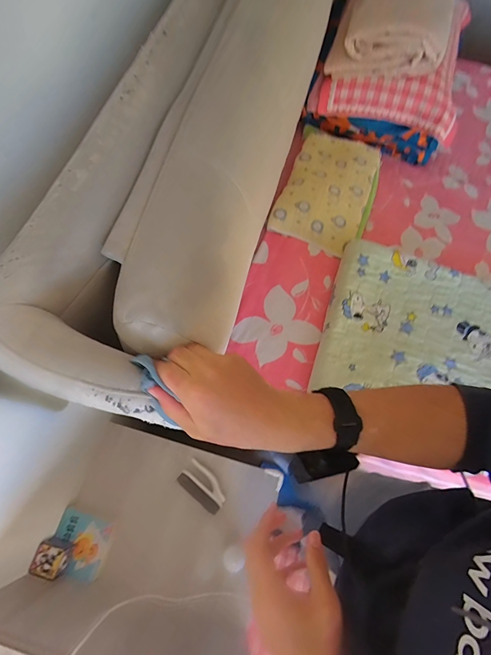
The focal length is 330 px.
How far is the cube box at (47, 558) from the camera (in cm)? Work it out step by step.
Edges: (60, 538), (42, 579)
Physical size ≈ 9.8 cm
Size in the image = √((60 − 42)² + (579 − 538)²) = 45 px
Distance = focal length × physical size ÷ size in the image = 330 × 9.8 ÷ 45 = 71.9 cm
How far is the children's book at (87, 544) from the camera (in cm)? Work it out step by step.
Edges: (92, 514), (66, 577)
Physical size ≈ 15.5 cm
Size in the image = √((92 − 66)² + (577 − 514)²) = 68 px
Distance = focal length × physical size ÷ size in the image = 330 × 15.5 ÷ 68 = 75.2 cm
